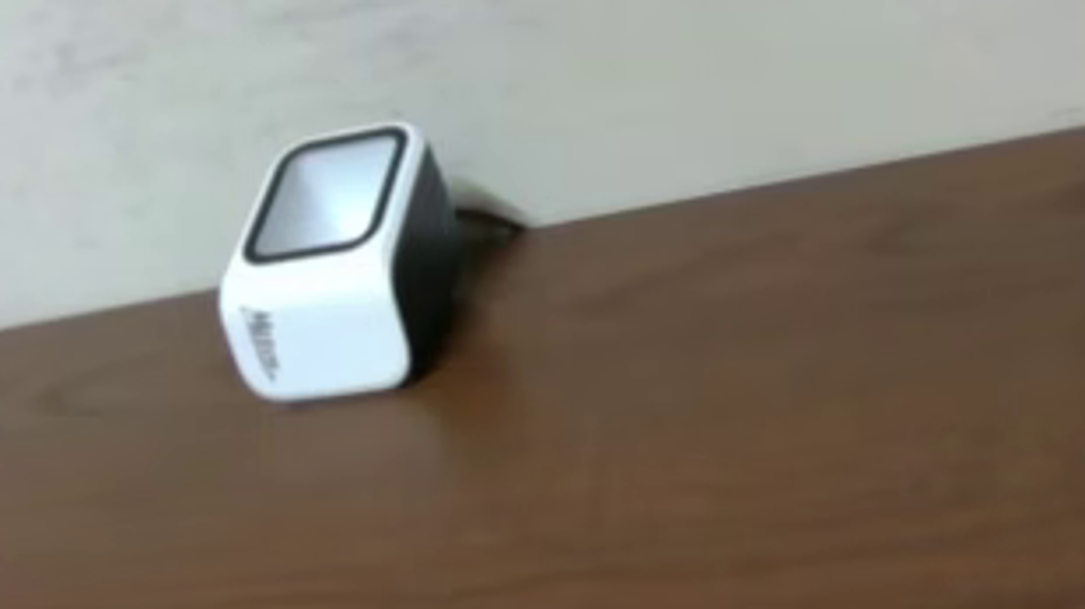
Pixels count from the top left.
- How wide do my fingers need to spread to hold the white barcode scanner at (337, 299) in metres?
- 0.12m
